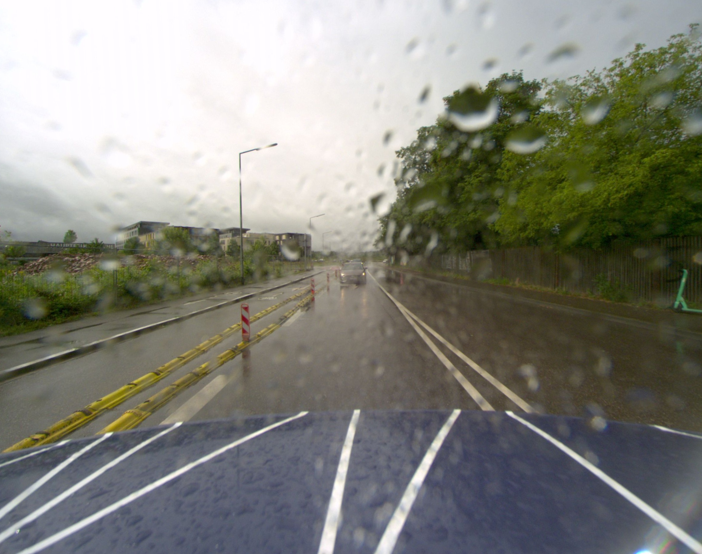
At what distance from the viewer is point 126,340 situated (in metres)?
6.63

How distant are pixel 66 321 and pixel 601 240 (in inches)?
665

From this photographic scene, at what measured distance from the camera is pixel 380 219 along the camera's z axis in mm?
57838

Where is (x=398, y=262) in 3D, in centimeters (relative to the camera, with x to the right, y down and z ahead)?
(962, -302, 5942)

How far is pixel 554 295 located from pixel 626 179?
6.11 meters

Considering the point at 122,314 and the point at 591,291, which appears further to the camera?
the point at 591,291

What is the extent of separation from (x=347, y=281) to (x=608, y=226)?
44.5 feet

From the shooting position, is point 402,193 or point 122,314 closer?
point 122,314

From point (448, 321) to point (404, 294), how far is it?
6356mm

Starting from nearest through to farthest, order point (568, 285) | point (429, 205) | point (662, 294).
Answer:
1. point (662, 294)
2. point (568, 285)
3. point (429, 205)

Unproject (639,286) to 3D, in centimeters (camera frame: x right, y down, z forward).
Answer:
(917, 30, 922)

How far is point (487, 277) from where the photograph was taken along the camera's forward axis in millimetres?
18600

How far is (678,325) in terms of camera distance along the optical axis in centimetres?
726

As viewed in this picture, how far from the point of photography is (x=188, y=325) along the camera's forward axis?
835cm

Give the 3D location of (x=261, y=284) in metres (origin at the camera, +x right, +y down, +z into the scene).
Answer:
(-6.29, 0.48, 21.20)

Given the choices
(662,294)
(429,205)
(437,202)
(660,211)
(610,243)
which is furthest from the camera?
(429,205)

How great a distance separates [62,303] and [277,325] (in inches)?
233

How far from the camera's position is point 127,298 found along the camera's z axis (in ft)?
34.1

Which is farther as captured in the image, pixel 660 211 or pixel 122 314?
pixel 122 314

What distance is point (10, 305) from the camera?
278 inches

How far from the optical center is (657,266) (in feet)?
28.5

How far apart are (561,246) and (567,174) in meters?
3.36

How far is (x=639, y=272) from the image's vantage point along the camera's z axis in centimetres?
920
